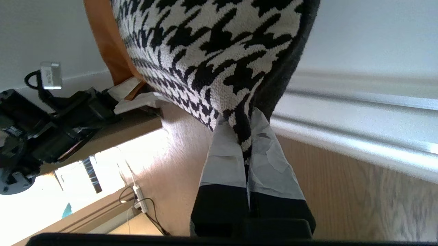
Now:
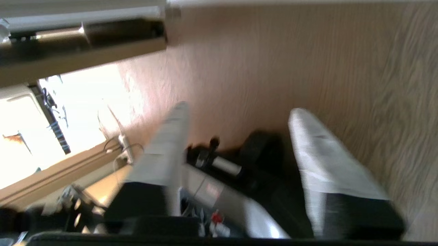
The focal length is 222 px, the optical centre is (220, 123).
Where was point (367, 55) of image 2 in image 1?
[344, 183]
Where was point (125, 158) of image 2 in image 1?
[139, 207]
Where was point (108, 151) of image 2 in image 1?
[122, 201]
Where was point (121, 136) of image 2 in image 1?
[135, 187]
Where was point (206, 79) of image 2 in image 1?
[198, 159]
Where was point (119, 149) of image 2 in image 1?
[133, 200]
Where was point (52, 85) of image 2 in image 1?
hidden
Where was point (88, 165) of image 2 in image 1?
[102, 216]
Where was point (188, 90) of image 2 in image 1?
[184, 164]
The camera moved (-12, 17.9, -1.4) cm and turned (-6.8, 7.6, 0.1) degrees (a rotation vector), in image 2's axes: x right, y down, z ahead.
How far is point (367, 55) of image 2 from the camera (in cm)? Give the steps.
Same point in image 1: (344, 183)
Lens distortion: small
Without the rotation = (344, 183) rotated by (6.8, -7.6, -0.1) degrees = (306, 153)
Parallax in y = 153 - 55 = 98 px
Pixels from centre = 153 - 123 = 30 px
Depth = (focal length * move down - pixels from centre * move ahead) / parallax = (222 * 17.9 - 30 * (-1.4)) / 98 = (3973.8 - (-42)) / 98 = 4015.8 / 98 = 41.0 cm
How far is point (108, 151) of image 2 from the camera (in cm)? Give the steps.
Same point in image 1: (122, 201)
Lens distortion: small
Without the rotation = (122, 201) rotated by (6.8, -7.6, -0.1) degrees = (89, 177)
Parallax in y = 177 - 151 = 26 px
Pixels from centre = 177 - 123 = 54 px
Depth = (focal length * move down - pixels from centre * move ahead) / parallax = (222 * 17.9 - 54 * (-1.4)) / 26 = (3973.8 - (-75.6)) / 26 = 4049.4 / 26 = 155.7 cm
